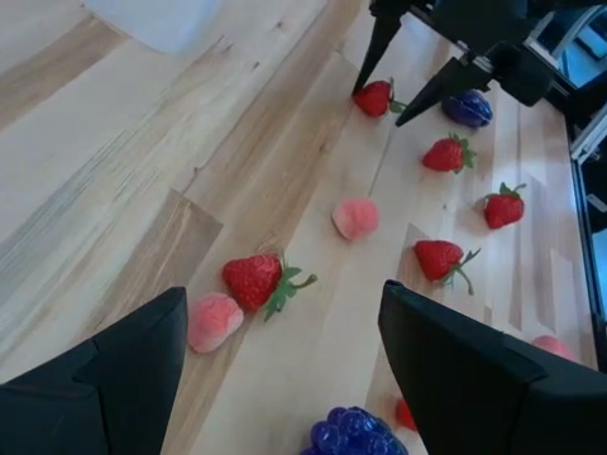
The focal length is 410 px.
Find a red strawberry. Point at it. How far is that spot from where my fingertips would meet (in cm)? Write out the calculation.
Where the fingertips would meet: pixel (280, 303), depth ~ 11.0 cm
Red strawberry: pixel (505, 210), depth ~ 38.7 cm
Forward = object depth - fingertip depth = 38.7 - 11.0 = 27.7 cm
Right of the fingertips ~ 23.9 cm
Down from the fingertips ~ -3.9 cm
Distance = sqrt(forward**2 + right**2 + down**2) = sqrt(27.7**2 + 23.9**2 + (-3.9)**2) = 36.8 cm
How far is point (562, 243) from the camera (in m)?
0.45
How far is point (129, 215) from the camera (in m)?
0.23
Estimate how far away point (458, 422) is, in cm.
7.3
